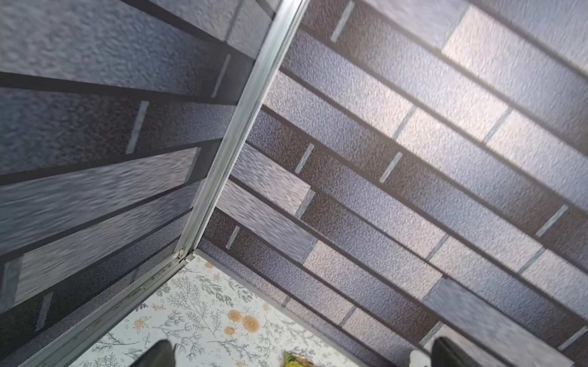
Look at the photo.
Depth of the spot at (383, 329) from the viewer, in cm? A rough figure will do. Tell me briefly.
The estimated depth of the spot at (383, 329) from the camera is 65 cm.
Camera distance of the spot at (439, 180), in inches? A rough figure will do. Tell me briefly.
From where the picture was taken, the spot at (439, 180) is about 22 in away.
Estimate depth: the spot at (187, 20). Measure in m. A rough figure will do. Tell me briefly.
The depth of the spot at (187, 20) is 0.32 m.
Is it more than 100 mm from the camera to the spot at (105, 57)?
Yes
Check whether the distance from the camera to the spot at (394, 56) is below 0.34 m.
No
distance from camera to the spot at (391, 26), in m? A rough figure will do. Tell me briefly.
The range from the camera to the spot at (391, 26) is 0.51 m.
